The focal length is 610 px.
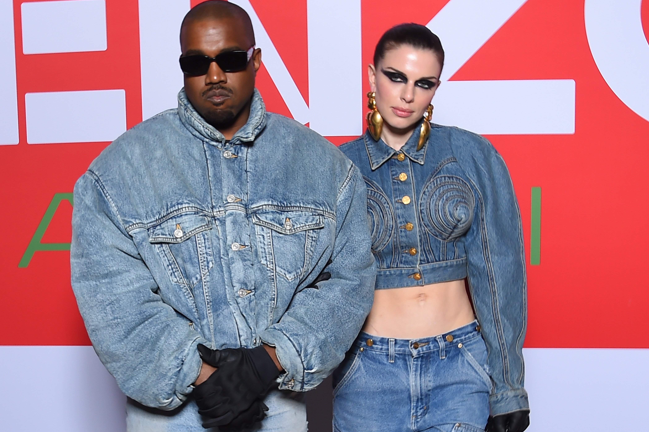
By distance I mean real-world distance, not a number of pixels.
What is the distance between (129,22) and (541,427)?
2363mm

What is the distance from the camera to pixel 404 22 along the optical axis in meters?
2.35

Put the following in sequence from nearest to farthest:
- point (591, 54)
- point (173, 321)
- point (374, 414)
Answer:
1. point (173, 321)
2. point (374, 414)
3. point (591, 54)

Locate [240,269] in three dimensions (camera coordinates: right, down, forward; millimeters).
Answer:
(-204, 130, 1467)

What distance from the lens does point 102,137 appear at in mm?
2515

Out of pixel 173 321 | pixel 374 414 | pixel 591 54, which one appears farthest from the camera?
pixel 591 54

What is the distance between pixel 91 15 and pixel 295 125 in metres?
1.34

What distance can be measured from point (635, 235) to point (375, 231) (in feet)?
4.01

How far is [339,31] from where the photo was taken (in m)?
2.41

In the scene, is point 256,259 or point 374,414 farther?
point 374,414

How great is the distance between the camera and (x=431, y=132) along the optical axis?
190cm

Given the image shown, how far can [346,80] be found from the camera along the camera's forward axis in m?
2.43

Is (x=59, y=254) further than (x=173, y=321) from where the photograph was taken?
Yes

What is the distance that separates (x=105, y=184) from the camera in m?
1.44

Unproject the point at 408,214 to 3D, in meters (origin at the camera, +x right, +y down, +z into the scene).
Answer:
(0.25, 0.00, 1.81)

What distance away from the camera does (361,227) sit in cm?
162

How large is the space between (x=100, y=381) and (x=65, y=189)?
0.84 m

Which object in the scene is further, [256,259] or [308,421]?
[308,421]

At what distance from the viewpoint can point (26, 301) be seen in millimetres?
2607

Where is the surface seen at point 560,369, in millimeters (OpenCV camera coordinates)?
(956, 621, 2472)

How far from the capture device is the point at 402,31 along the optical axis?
1.78m

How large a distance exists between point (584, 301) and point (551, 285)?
0.48 feet

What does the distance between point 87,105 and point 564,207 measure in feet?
6.52
